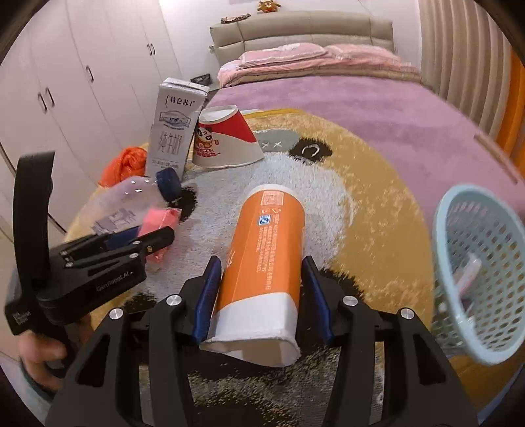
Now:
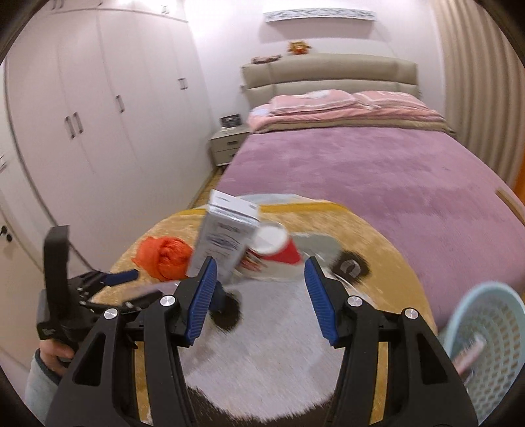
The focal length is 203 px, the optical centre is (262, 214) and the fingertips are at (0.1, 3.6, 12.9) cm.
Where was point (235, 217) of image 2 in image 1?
[184, 89]
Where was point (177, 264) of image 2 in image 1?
[136, 169]
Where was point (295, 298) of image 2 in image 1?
[251, 178]
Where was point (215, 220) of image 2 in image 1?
[165, 94]
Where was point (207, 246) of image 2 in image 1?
[161, 129]
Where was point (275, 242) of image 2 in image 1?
[224, 114]
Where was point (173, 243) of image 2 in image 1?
[134, 151]
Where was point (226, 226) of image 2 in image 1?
[176, 99]
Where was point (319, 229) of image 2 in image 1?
[277, 126]
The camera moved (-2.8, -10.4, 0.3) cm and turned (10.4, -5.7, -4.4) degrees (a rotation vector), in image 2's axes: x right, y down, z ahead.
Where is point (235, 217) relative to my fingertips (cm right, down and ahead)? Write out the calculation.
Match in image 1: (184, 89)
Lens distortion: too large to triangulate
Depth by eye ≈ 19.3 cm
Right of the camera = (x - centre x) * depth / focal length = (235 - 262) * 19.3 / 203 = -2.6 cm
Down from the camera = (y - centre y) * depth / focal length = (217 - 214) * 19.3 / 203 = 0.3 cm
From the fingertips = (right, down, depth) - fingertips = (-2.6, 0.3, 19.3) - (0.1, 3.6, 12.9) = (-2.7, -3.3, 6.4) cm
Would the fingertips close on that exact spot? no
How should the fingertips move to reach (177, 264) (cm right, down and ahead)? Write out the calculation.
Match in image 1: (136, 169)
Lens distortion: too large to triangulate
Depth by eye ≈ 27.3 cm
Right of the camera ≈ -12.5 cm
Down from the camera ≈ 7.5 cm
From the fingertips = (right, down, depth) - fingertips = (-12.5, 7.5, 27.3) - (0.1, 3.6, 12.9) = (-12.6, 3.9, 14.4) cm
Would the fingertips close on that exact spot? no
